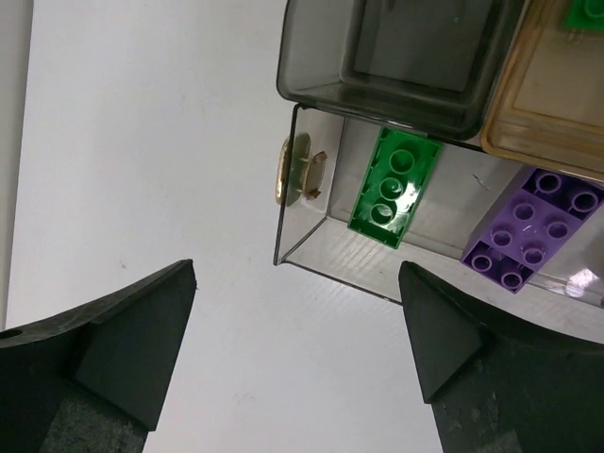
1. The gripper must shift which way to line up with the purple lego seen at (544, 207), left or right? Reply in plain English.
The purple lego seen at (544, 207) is positioned to the gripper's right.
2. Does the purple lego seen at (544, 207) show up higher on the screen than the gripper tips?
Yep.
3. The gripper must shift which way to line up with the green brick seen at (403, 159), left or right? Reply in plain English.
The green brick seen at (403, 159) is positioned to the gripper's right.
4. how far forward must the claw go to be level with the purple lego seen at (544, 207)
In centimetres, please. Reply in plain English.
The forward distance from the fingertips along the tool axis to the purple lego seen at (544, 207) is 3.1 cm.
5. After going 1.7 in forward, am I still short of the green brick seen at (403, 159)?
Yep.
